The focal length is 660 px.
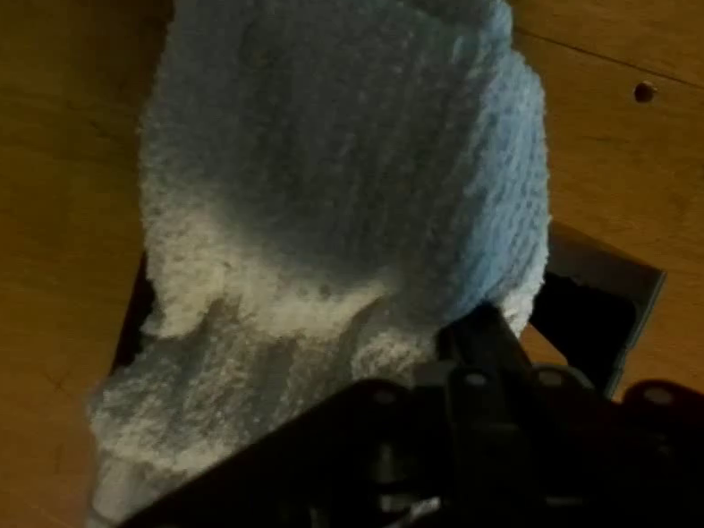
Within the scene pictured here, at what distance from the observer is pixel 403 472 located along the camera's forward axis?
12.3 centimetres

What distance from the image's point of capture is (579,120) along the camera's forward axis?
0.961 feet

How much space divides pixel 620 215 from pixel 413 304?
182 millimetres

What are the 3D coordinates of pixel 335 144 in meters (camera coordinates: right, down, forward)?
(-0.004, -0.031, 0.170)

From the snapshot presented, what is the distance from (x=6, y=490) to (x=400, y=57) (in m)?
0.294

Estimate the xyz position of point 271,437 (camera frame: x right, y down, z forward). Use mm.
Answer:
(-13, 29, 108)

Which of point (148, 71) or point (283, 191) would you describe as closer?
point (283, 191)

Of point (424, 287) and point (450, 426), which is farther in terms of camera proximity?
point (424, 287)

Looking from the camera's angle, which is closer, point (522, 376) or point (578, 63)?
point (522, 376)

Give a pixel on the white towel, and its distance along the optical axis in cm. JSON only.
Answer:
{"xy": [336, 132], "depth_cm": 17.0}

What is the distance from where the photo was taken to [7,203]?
0.292 metres

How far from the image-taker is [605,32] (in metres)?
0.284

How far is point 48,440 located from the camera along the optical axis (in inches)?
12.62

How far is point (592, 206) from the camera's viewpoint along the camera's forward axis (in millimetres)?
303

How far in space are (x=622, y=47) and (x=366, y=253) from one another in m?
0.189

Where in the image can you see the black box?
(604,260)

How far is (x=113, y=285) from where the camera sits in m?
0.303

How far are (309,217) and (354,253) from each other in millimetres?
15

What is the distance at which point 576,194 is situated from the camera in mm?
301
